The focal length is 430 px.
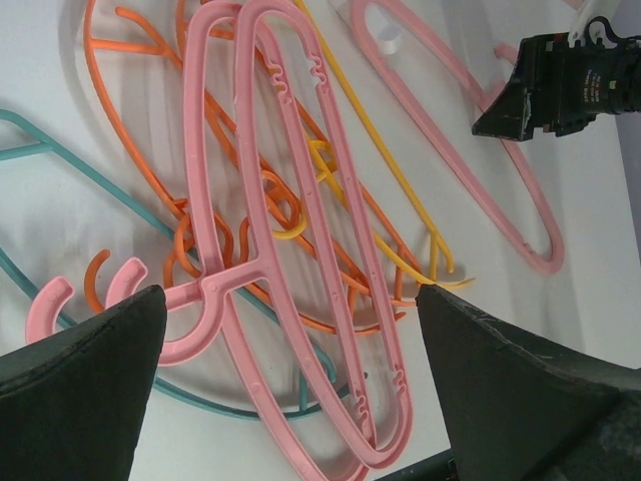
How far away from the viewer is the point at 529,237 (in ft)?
1.85

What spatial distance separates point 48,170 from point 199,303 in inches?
5.66

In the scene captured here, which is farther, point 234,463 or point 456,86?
point 456,86

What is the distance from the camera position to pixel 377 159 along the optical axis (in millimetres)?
447

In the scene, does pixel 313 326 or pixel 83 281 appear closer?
pixel 83 281

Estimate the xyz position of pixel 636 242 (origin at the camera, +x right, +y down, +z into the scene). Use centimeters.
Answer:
(50.3, 0.2, 71.0)

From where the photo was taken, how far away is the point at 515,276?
54.0 cm

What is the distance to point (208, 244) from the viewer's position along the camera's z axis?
1.022 feet

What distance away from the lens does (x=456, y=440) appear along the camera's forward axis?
119mm

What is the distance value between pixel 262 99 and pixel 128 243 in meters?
0.17

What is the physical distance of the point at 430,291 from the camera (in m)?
0.14

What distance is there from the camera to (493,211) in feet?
1.74

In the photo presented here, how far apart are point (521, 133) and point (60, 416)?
495 mm

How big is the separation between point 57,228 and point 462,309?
28.1 centimetres

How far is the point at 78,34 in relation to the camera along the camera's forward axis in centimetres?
31.2

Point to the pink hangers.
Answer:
(270,150)

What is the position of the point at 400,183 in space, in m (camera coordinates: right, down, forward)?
(0.083, -0.059, 0.457)

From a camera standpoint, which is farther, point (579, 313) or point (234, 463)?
point (579, 313)
